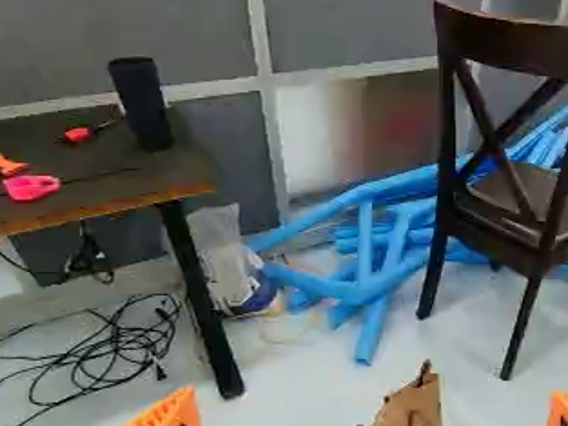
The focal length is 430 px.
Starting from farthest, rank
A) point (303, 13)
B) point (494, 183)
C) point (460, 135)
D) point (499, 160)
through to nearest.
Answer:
1. point (460, 135)
2. point (303, 13)
3. point (494, 183)
4. point (499, 160)

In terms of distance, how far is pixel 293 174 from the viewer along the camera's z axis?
5.628ft

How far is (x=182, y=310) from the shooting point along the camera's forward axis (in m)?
1.60

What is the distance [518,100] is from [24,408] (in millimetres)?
2116

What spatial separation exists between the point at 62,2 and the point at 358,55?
33.00 inches

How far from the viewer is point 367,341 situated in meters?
1.28

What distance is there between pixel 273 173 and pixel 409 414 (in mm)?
1077

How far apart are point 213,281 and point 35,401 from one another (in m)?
0.60

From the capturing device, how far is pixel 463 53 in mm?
914

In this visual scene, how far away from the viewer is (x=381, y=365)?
1.25 m

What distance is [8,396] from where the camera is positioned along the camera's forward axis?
135.3cm

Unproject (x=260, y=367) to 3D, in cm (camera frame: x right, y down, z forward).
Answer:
(-7.8, 47.1, 131.2)

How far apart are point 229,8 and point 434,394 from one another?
1225mm

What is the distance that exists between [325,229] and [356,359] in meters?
0.67

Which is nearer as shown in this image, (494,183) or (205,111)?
(494,183)

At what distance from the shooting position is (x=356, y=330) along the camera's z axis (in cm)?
139.7

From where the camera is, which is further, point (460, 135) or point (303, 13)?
point (460, 135)

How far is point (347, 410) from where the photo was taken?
1124 millimetres

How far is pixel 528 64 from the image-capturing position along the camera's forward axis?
2.581 feet

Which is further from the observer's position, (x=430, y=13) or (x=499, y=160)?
(x=430, y=13)

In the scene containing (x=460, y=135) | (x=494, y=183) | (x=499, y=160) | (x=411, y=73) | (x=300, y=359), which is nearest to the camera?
(x=499, y=160)

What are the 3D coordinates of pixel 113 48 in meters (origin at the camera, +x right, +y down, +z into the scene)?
(-0.445, -0.429, 1.418)

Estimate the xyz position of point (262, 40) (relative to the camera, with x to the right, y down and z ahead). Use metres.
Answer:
(-0.050, -0.510, 1.506)
